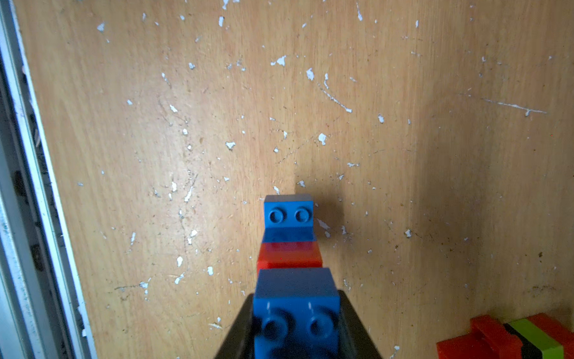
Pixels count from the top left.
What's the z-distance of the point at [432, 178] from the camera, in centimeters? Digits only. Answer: 19.2
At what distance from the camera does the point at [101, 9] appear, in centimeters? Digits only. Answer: 16.6
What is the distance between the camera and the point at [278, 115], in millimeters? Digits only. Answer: 181
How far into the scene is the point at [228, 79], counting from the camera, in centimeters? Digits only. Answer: 17.6
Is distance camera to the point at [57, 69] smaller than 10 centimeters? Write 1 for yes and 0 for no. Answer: 0
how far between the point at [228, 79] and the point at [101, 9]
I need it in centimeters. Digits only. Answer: 10.5
